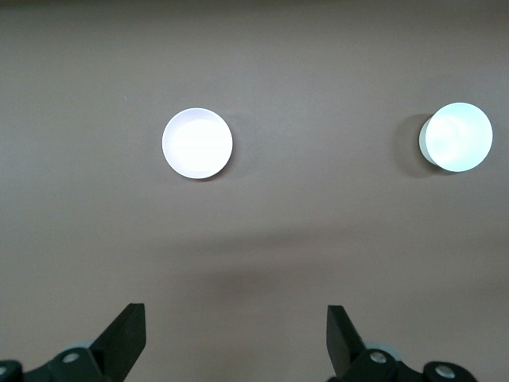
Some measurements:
Q: depth from camera for the plain white round plastic bowl located at (196,135)
Roughly is fine.
A: 56 centimeters
Q: Tell me the width of the plain white round plastic bowl located at (196,135) in the real world. Roughly is fine.
A: 12 centimeters
